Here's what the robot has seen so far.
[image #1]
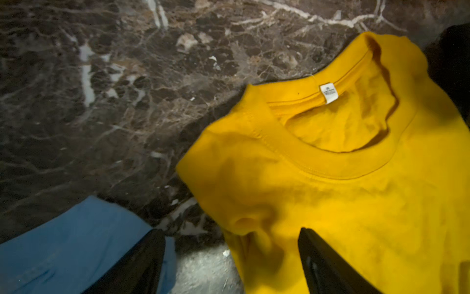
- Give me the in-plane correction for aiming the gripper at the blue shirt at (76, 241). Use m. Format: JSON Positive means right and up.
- {"right_m": -0.089, "up_m": -0.002}
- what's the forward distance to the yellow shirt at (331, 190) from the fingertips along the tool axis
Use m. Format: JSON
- {"answer_m": 0.039}
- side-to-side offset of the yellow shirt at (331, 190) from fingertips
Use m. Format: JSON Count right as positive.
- {"right_m": 0.080}
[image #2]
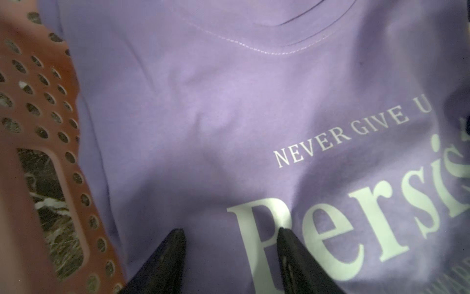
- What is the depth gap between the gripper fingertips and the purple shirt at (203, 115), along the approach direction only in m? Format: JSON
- {"answer_m": 0.037}
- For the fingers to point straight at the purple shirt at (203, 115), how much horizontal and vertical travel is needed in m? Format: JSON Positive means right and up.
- {"right_m": -0.017, "up_m": 0.056}
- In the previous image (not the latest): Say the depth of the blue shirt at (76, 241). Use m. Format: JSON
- {"answer_m": 0.094}
